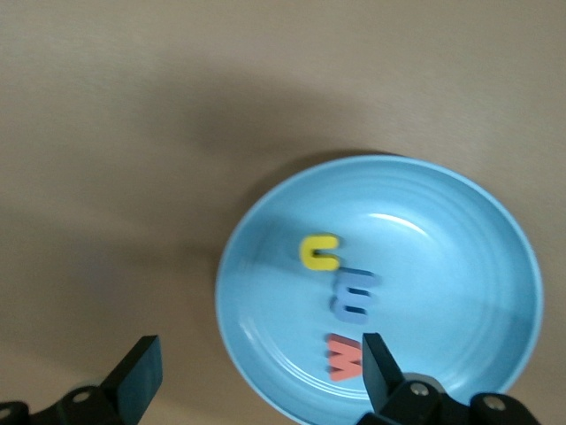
Question: When you look at this picture and think about how far things are from the camera, which would you say is nearer, the spot at pixel (179, 343) or the spot at pixel (405, 31)?
Answer: the spot at pixel (405, 31)

Question: dist the spot at pixel (162, 306) to the spot at pixel (210, 88), in cm?
Answer: About 16.3 centimetres.

Question: Please tell me the depth of the spot at pixel (419, 250) as seen from the camera. Answer in cm.
Answer: Its depth is about 22.1 centimetres.

Question: is the spot at pixel (162, 306) nearer to camera compared to the spot at pixel (82, 75)
Answer: No

Question: Depth of the spot at pixel (488, 149) from the viewer, in cm?
Answer: Roughly 20.4 centimetres from the viewpoint.

Question: Using depth, how far is the spot at pixel (405, 31) from the spot at pixel (82, 75), in cm?
Answer: Around 20.6 centimetres.

Question: Distance from camera to the spot at pixel (210, 88): does it exceed 14 centimetres?
Answer: Yes

